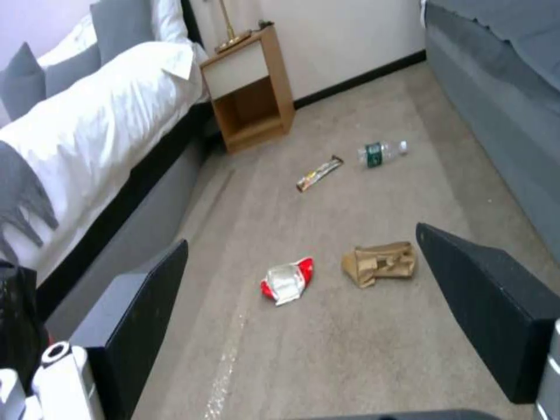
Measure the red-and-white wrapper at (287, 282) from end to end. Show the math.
Actual size ≈ 14.8 cm
Opposite edges: (261, 291), (312, 275)
Apparent size = √((312 − 261)² + (291 − 275)²) = 53 px
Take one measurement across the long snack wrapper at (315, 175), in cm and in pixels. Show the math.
Actual size ≈ 21.2 cm
Opposite edges: (297, 189), (340, 158)
Apparent size = √((340 − 297)² + (189 − 158)²) = 53 px
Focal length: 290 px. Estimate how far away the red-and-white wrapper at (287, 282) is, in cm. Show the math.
Depth = focal length × actual size ÷ apparent size = 290 × 14.8 ÷ 53 = 81.0 cm
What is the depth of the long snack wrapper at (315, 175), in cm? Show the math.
Depth = focal length × actual size ÷ apparent size = 290 × 21.2 ÷ 53 = 116.0 cm
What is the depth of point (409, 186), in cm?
91.4
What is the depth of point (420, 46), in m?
1.65
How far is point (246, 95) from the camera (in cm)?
191.3
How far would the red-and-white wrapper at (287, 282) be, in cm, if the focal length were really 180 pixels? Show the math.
Depth = focal length × actual size ÷ apparent size = 180 × 14.8 ÷ 53 = 50.3 cm
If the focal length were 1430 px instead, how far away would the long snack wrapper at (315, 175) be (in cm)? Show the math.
Depth = focal length × actual size ÷ apparent size = 1430 × 21.2 ÷ 53 = 572.0 cm
